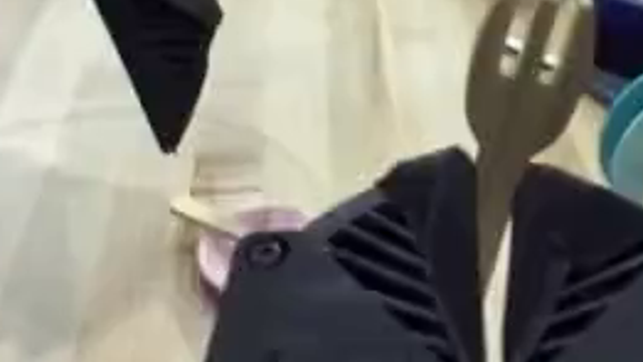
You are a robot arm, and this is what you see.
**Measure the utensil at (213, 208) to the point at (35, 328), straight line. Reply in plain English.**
Straight-line distance, the utensil at (213, 208) to the point at (35, 328): 124 millimetres.

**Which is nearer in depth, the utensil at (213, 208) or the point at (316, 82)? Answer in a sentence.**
Of the utensil at (213, 208) and the point at (316, 82), nearest the camera position is the utensil at (213, 208).

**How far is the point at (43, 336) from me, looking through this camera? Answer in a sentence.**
From the lens, the point at (43, 336) is about 521 millimetres away.

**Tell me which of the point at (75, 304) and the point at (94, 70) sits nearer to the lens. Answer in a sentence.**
Of the point at (75, 304) and the point at (94, 70), the camera is closer to the point at (75, 304).

